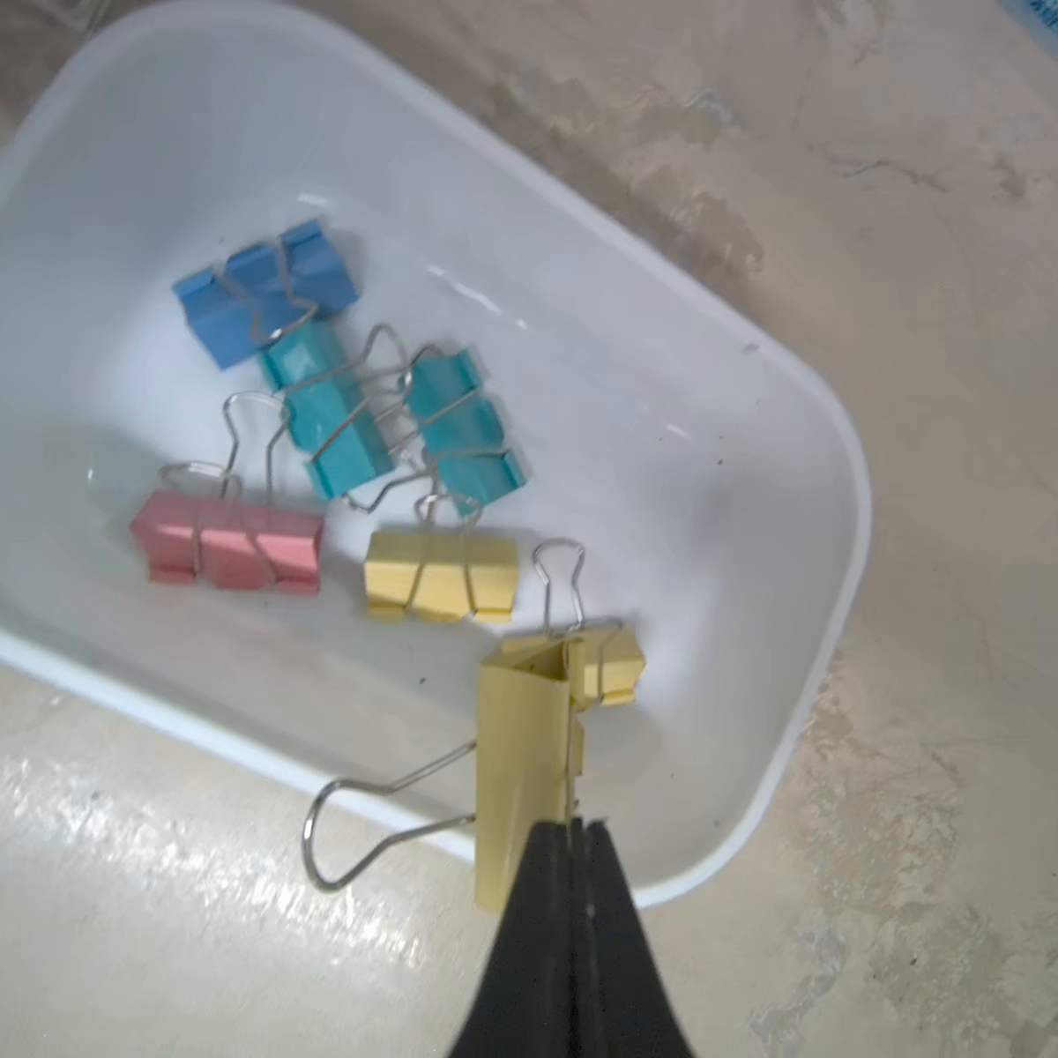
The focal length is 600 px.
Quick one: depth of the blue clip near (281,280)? The camera is 19.4 centimetres from the blue clip near (281,280).
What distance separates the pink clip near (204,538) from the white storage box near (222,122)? Roughly 11.5 centimetres in a straight line.
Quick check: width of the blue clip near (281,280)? 2.9 centimetres, roughly.
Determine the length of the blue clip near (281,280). 5.0 centimetres.
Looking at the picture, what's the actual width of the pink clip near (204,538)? It measures about 2.8 centimetres.
